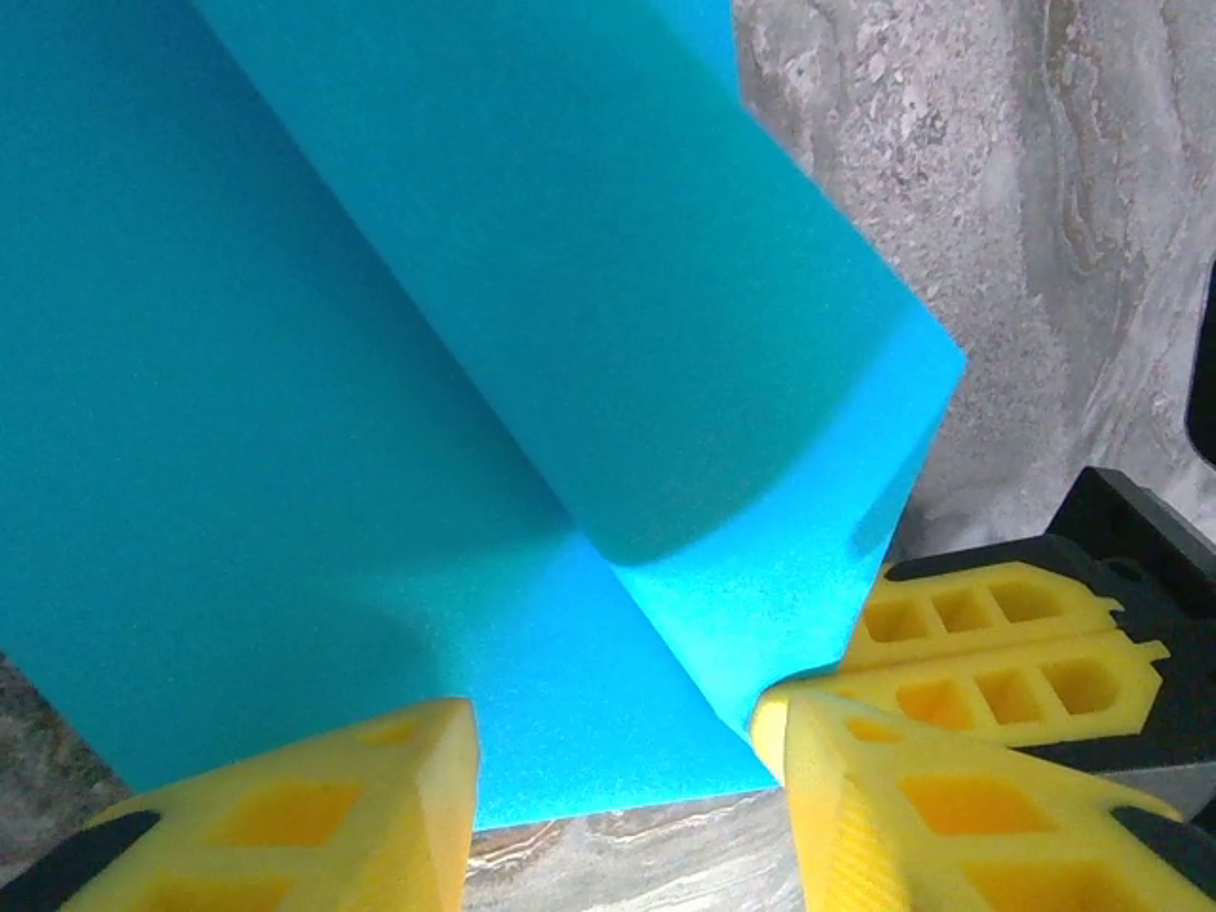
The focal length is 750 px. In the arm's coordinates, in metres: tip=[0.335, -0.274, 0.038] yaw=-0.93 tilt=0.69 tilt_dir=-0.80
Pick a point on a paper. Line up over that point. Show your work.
Paper: at (382, 380)
Going straight down, the gripper lands at: (559, 679)
Error right in the picture ≈ -0.020 m
Error up in the picture ≈ 0.046 m
Picture right, in the arm's axes = (cos(yaw), sin(yaw)) = (cos(-0.93), sin(-0.93)) = (0.598, -0.802)
Picture up, in the arm's axes = (-sin(yaw), cos(yaw)) = (0.802, 0.598)
Move = error right · picture right + error up · picture up = -0.020 · (0.598, -0.802) + 0.046 · (0.802, 0.598) = (0.025, 0.044) m
Target = tip + move = (0.335, -0.274) + (0.025, 0.044) = (0.360, -0.230) m
Distance to move = √(0.025² + 0.044²) = 0.051 m
Lined up already (within 0.02 m)? 0.051 ≥ 0.02, so no
